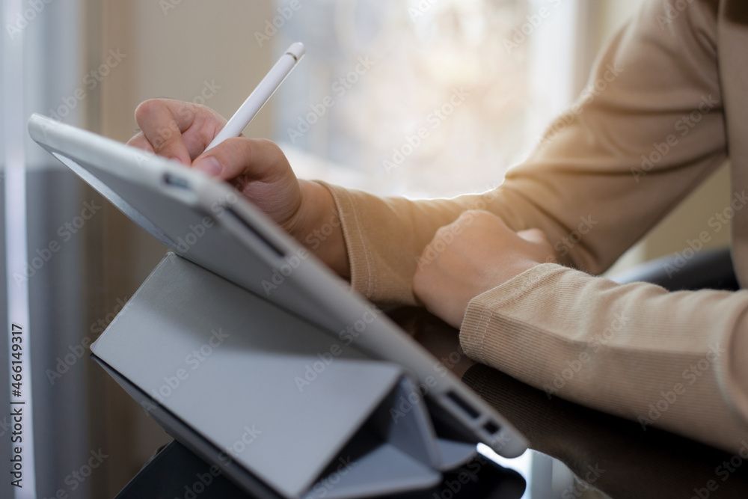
Compute the real length of the tablet. In cm, please.
Answer:
26.3 centimetres
Can you see whether the tablet or the white stylus is farther from the camera?
Answer:
The white stylus
